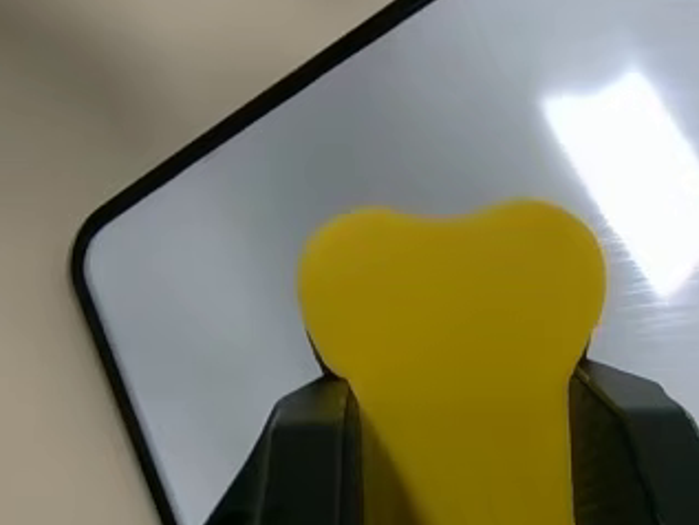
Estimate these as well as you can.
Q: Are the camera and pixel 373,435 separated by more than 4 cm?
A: yes
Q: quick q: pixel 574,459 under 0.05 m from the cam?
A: no
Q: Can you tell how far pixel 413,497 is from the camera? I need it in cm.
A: approximately 9.3 cm
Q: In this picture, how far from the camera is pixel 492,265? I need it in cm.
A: approximately 9.9 cm
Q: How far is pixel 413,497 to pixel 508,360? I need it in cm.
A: approximately 1.8 cm
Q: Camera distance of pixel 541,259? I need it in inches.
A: approximately 3.9 in
